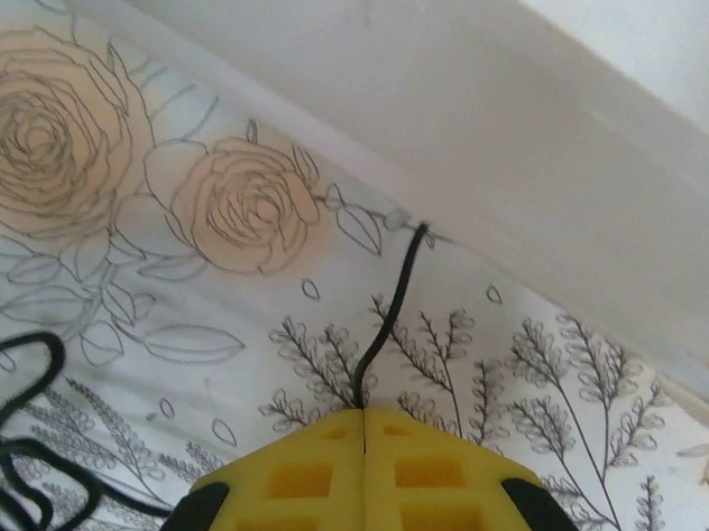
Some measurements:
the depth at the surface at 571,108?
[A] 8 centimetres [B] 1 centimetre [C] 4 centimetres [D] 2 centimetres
[A] 8 centimetres
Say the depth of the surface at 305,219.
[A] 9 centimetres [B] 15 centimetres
[A] 9 centimetres
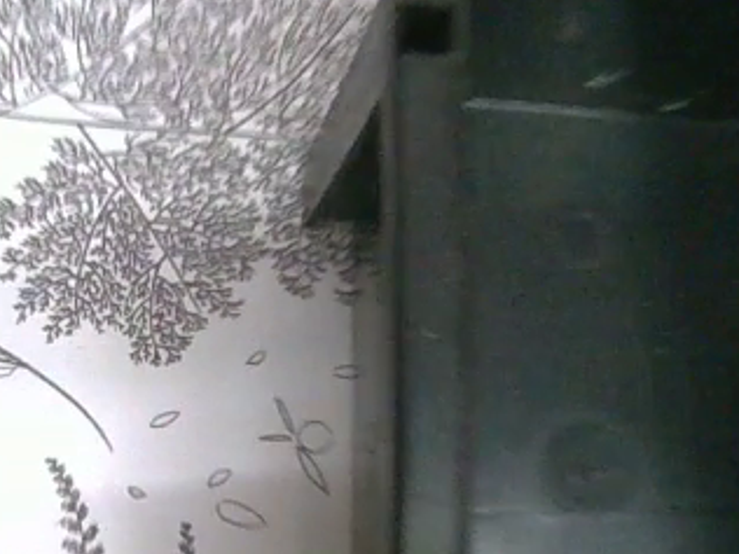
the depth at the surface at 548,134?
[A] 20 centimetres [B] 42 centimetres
[A] 20 centimetres
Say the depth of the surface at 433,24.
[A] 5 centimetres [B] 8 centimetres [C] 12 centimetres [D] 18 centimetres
[C] 12 centimetres
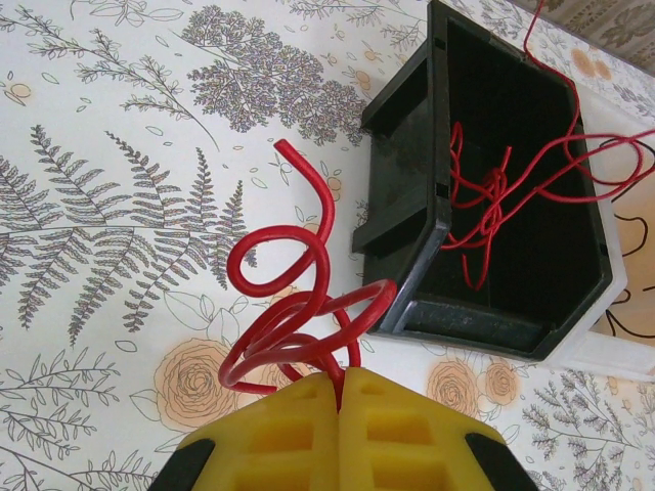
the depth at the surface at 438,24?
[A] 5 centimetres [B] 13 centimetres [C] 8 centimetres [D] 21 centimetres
[D] 21 centimetres
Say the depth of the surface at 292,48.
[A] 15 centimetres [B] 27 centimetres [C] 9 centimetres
[B] 27 centimetres
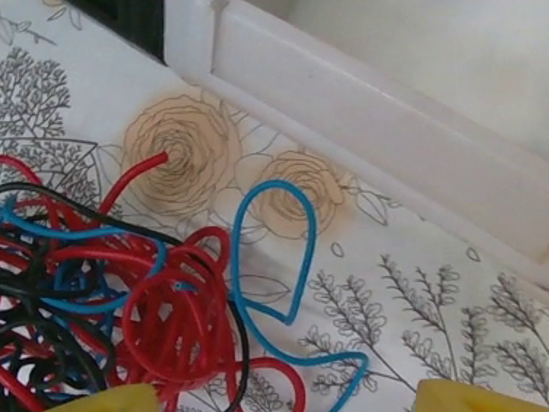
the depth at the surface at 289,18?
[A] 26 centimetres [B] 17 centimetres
[B] 17 centimetres
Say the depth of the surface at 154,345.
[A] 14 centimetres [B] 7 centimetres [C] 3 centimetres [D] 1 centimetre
[A] 14 centimetres
